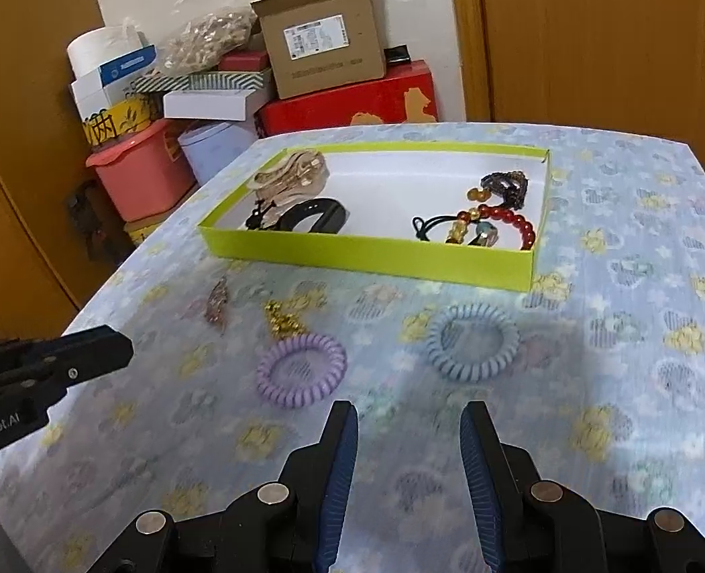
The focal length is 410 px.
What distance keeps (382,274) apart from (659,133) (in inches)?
45.57

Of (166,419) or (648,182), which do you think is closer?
(166,419)

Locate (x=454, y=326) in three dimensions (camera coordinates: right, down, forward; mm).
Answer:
(59, 23, 233)

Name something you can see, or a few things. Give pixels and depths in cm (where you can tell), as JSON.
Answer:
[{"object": "purple coil tie", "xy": [302, 371]}, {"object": "blue coil tie", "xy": [471, 342]}, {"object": "lime-green tray", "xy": [369, 255], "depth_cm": 27.7}]

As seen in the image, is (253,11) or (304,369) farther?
(253,11)

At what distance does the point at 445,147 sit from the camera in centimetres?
35.8

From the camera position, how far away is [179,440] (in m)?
0.220

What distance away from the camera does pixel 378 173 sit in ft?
1.321

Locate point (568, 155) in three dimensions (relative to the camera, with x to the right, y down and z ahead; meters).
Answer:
(0.213, -0.136, 0.361)

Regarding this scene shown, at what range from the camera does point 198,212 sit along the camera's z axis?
1.483ft

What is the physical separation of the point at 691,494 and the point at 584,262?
0.168 metres

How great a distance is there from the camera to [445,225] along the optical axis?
30.8 centimetres

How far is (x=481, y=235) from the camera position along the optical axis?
0.268 metres

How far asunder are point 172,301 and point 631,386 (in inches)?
13.32

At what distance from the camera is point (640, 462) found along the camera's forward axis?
0.143 metres

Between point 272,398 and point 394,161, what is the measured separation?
0.856ft

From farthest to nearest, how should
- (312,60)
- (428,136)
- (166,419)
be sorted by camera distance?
(312,60), (428,136), (166,419)

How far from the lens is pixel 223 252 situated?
35.3cm
